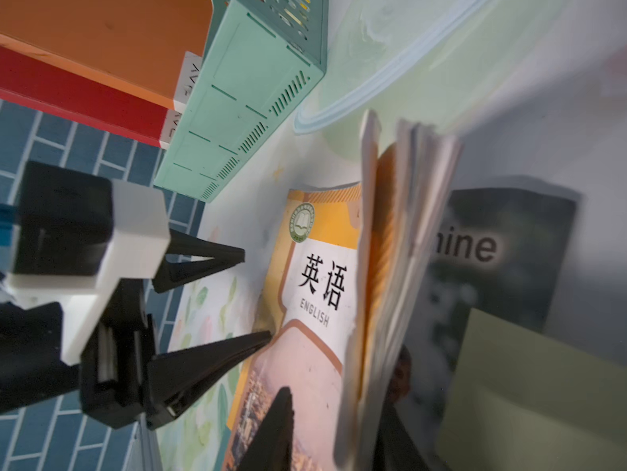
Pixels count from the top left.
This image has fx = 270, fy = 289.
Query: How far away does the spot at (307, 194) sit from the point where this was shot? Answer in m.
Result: 0.219 m
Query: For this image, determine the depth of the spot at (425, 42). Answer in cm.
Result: 16.0 cm
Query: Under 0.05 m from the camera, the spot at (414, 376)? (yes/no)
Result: no
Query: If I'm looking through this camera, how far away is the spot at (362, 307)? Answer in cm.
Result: 7.9 cm
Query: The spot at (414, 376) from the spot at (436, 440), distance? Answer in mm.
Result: 22 mm
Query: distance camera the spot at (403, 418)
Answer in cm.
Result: 11.4 cm
